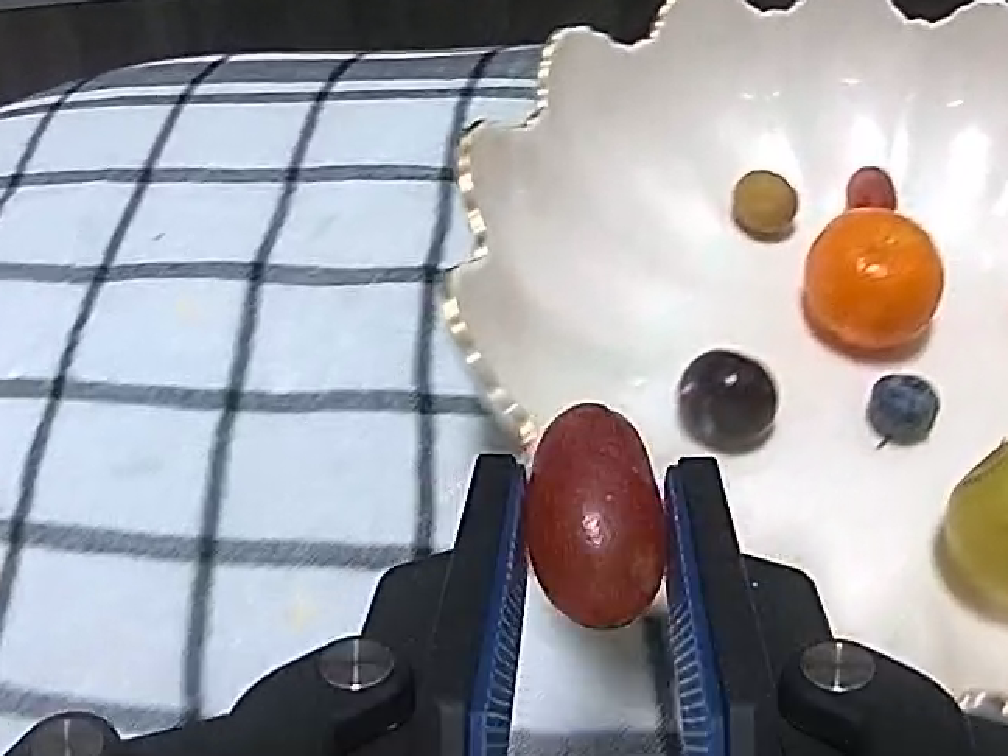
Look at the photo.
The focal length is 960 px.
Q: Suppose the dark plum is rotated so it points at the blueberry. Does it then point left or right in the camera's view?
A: Right
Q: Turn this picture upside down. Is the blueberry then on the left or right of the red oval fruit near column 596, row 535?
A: Left
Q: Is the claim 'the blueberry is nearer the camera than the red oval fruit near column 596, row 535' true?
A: No
